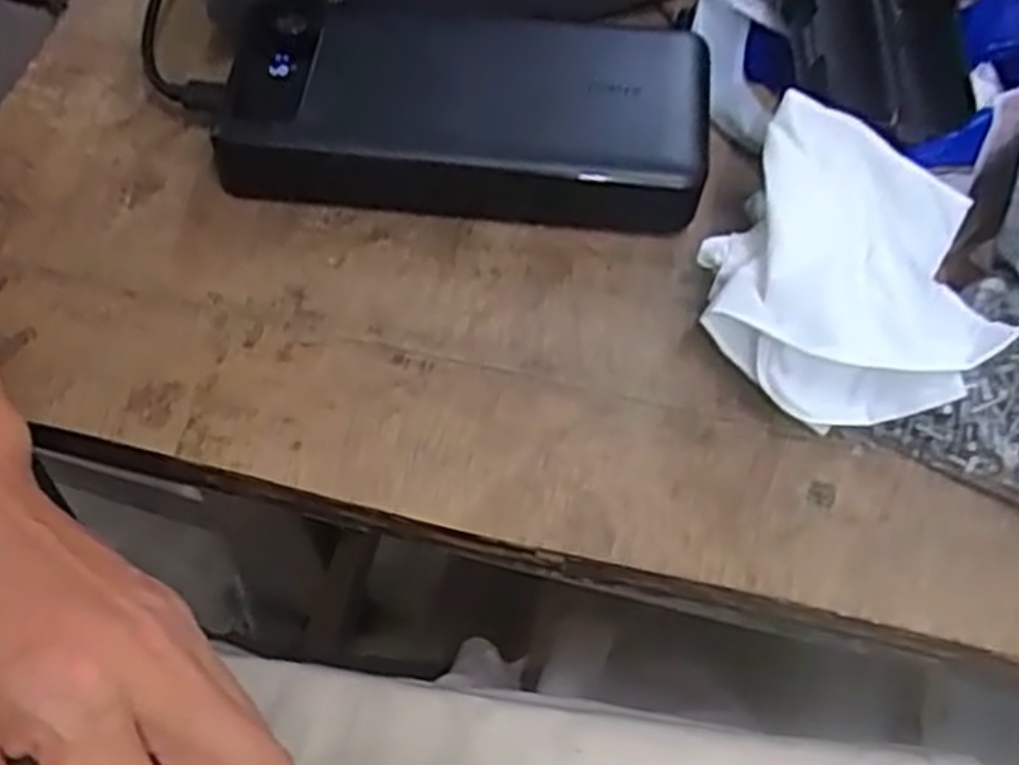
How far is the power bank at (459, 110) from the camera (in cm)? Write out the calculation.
Opposite edges: (224, 97), (709, 135)
Real size: about 16.0 cm
Apparent size = sqrt((709 - 224)^2 + (135 - 97)^2) = 486 px
Focal length: about 990 px
Distance = focal length * real size / apparent size = 990 * 16.0 / 486 = 32.6 cm
